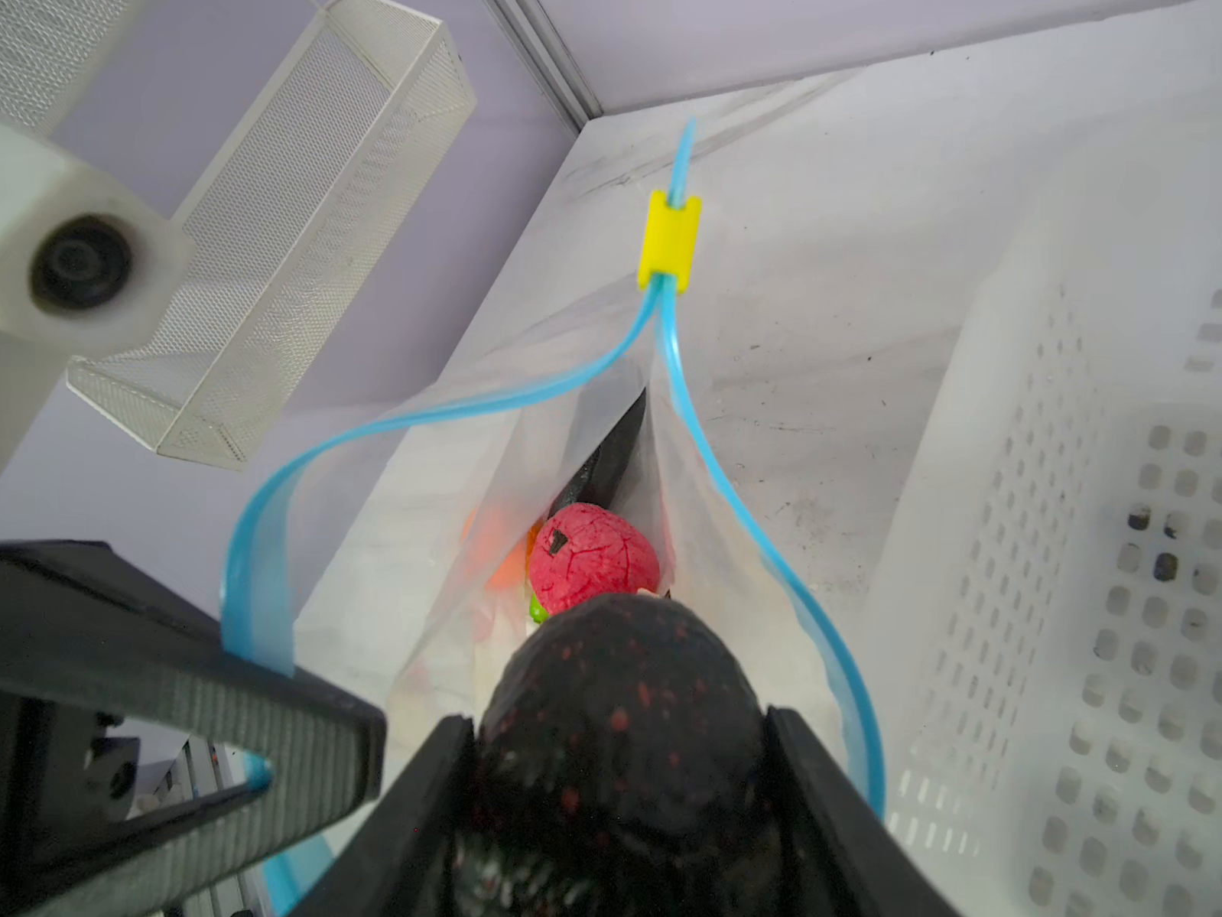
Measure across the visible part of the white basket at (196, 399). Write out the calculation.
True size ≈ 15.0 cm
Edge pixels: (206, 172), (363, 282)
Size in pixels = sqrt((363 - 206)^2 + (282 - 172)^2) = 192 px
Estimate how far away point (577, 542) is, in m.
0.266
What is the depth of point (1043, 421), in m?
0.167
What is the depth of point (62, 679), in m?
0.081
